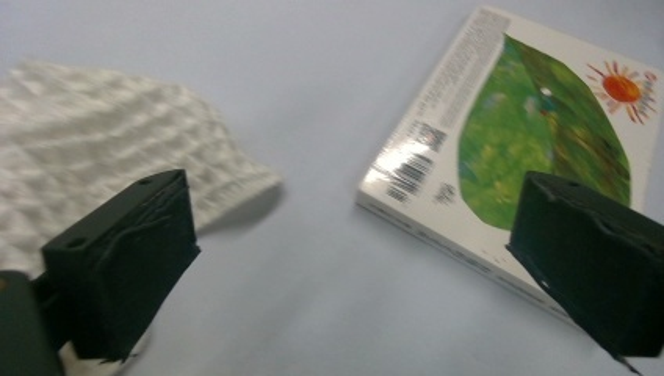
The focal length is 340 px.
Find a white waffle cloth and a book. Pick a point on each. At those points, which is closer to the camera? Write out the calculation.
White waffle cloth: at (102, 141), depth ~ 16.5 cm
Book: at (533, 133), depth ~ 19.0 cm
Depths: 16.5 < 19.0
Closer to the camera: white waffle cloth
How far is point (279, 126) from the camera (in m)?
0.205
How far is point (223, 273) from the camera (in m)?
0.167
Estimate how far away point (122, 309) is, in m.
0.065
